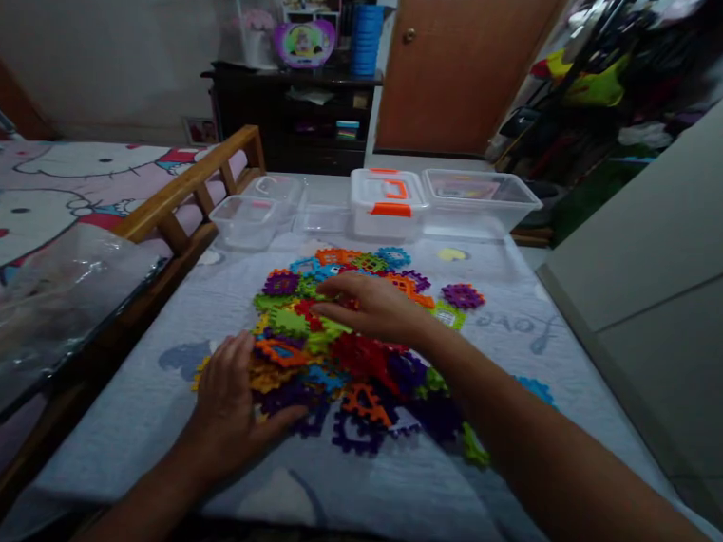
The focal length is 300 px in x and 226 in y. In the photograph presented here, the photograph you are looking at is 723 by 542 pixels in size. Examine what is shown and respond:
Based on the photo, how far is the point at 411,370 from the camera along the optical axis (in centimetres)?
40.1

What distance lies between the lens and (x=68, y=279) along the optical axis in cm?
34.4

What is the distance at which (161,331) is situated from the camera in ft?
1.339

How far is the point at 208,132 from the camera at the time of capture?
2.101 metres

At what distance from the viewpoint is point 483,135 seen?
6.894 feet

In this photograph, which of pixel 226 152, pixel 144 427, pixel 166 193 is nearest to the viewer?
pixel 144 427

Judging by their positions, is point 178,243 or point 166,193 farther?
point 178,243

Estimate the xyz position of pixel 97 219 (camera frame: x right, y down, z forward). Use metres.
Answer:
(-0.652, -0.166, 0.655)

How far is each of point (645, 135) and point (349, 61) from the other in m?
1.424

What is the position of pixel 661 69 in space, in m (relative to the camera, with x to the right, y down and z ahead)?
(1.109, -0.997, 1.073)

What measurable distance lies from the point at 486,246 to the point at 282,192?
1.454 feet

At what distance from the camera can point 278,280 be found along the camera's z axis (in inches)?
18.45

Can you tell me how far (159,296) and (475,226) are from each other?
674 mm

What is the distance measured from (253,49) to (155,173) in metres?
1.187

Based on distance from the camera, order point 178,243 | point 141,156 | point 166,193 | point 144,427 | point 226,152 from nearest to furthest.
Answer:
point 144,427 < point 166,193 < point 178,243 < point 226,152 < point 141,156

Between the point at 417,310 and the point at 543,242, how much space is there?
1.575 metres

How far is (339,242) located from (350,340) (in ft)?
0.896

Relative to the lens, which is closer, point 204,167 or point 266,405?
point 266,405

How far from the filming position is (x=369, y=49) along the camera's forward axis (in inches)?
49.75

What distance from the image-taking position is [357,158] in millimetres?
1766

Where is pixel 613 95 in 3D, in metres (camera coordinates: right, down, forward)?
(1.062, -0.992, 1.226)

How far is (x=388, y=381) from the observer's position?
1.175 feet
